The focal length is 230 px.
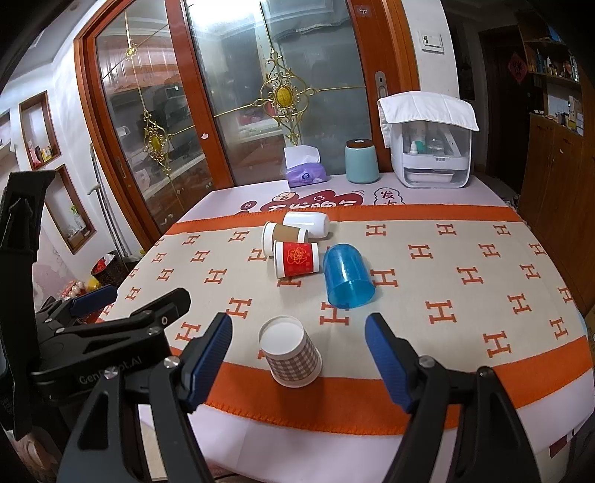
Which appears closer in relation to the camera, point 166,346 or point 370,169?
point 166,346

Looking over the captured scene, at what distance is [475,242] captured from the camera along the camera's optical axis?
0.394 metres

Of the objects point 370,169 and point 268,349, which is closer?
point 268,349

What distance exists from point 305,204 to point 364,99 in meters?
0.455

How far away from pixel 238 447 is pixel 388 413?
0.193 meters

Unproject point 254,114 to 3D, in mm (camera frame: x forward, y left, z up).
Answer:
(742, 168, 544)

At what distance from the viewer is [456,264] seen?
36.3cm

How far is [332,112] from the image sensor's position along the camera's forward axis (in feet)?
2.289

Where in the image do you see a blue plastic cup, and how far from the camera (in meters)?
(348,276), 0.325 meters

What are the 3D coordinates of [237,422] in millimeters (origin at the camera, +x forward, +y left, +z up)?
(235, 81, -221)

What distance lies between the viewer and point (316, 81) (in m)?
0.629

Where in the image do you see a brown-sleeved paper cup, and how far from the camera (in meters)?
(283, 235), 0.448 meters

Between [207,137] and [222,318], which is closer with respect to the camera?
[222,318]

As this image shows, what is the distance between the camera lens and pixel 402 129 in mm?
521

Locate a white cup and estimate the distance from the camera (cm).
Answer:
(307, 224), 48.0 cm

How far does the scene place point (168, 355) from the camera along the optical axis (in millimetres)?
87

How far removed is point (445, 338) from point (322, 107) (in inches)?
31.16

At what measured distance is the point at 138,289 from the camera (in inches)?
19.59

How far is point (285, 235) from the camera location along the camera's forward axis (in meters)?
0.448

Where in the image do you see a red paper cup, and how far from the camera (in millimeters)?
(296, 259), 395 millimeters

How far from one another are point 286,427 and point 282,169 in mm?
868
